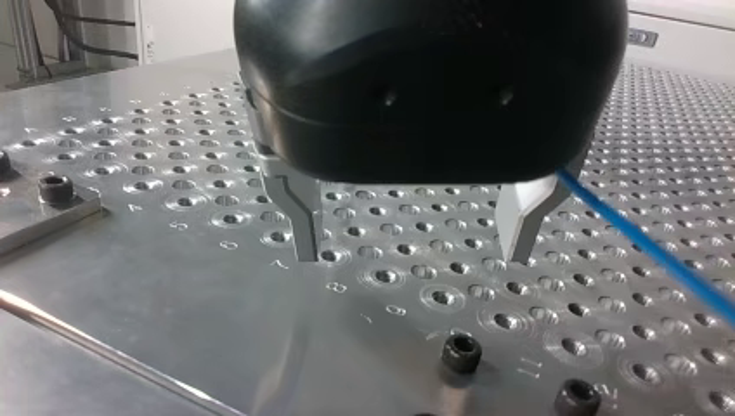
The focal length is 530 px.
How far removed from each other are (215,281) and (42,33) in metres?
2.076

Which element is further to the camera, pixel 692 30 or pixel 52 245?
pixel 692 30

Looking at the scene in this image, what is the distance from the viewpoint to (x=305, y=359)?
13.4 cm

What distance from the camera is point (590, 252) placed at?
0.676 ft

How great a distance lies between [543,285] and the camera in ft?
0.600

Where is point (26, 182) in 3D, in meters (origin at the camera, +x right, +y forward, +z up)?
(-0.119, 0.181, 0.014)

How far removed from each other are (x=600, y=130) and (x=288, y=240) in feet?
0.864

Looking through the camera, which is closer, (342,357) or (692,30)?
(342,357)

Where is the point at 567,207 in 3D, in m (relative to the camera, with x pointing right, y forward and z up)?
(0.088, 0.240, 0.008)

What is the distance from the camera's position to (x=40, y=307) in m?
0.136

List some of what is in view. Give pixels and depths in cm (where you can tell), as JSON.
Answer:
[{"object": "perforated table", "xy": [174, 278], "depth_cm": 15.5}, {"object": "cable", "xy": [659, 253]}]

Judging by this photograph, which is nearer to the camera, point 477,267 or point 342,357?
point 342,357

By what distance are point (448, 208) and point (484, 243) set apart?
0.028 meters

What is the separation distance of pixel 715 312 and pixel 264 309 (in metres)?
0.151

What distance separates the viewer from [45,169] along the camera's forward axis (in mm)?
201

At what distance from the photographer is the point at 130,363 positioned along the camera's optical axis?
0.125m

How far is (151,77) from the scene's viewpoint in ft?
1.045

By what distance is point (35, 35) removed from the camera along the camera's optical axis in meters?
1.715
